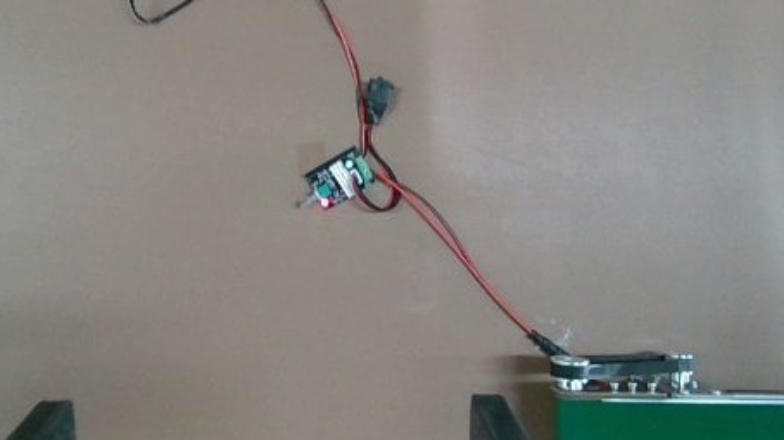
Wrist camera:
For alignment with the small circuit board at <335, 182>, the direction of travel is right.
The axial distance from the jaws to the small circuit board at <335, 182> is 0.39 m.
